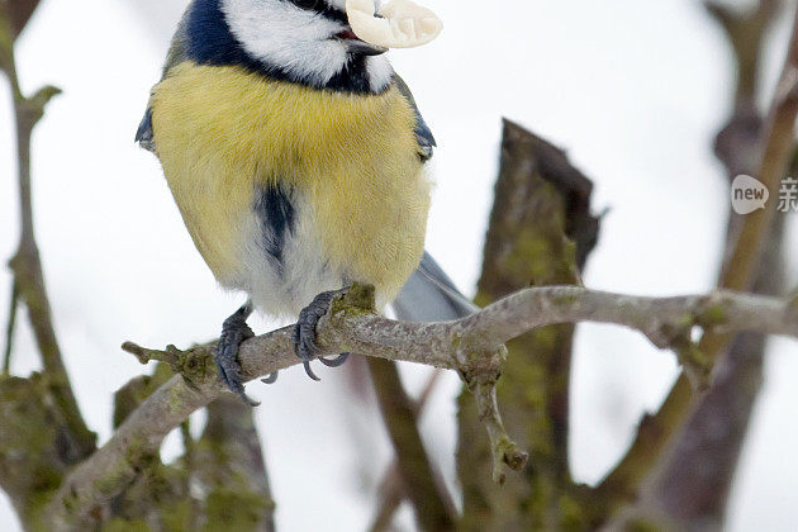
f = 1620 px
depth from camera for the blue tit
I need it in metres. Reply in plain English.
0.309 m.

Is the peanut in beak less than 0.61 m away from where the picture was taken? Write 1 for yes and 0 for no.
1

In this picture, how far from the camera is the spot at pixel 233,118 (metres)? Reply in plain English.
Roughly 0.310 m.

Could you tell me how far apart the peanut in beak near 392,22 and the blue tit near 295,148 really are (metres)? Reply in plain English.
About 0.035 m apart.

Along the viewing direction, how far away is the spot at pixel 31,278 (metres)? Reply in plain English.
Estimated at 0.302 m.

